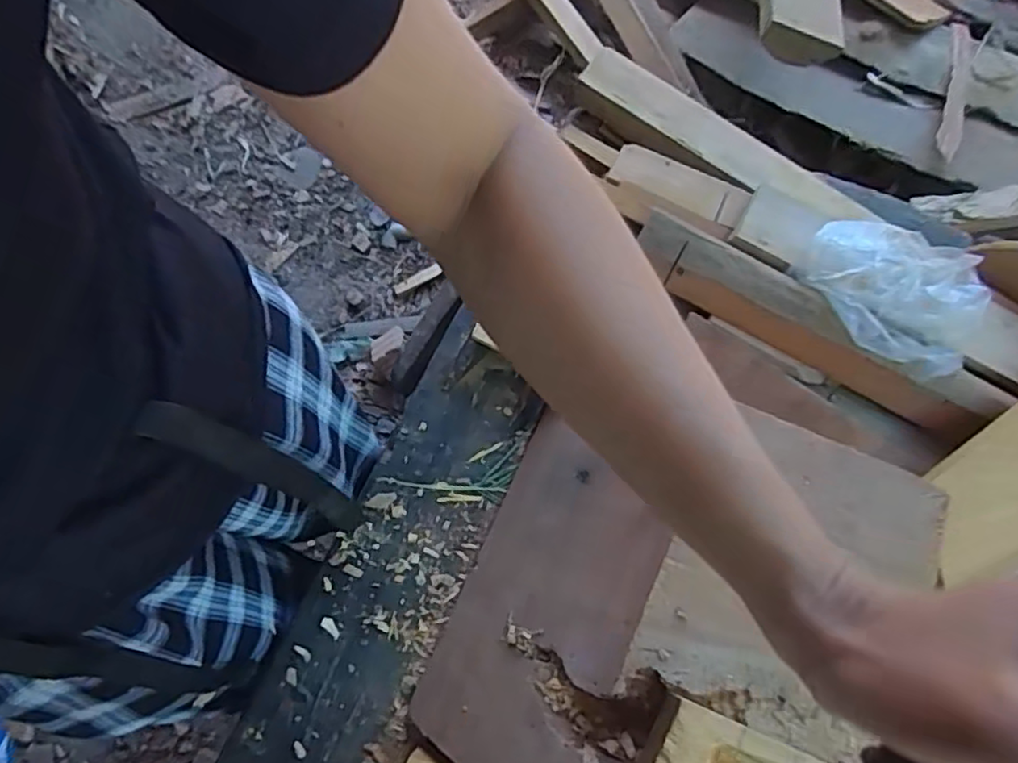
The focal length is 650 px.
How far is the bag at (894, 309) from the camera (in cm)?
55.3
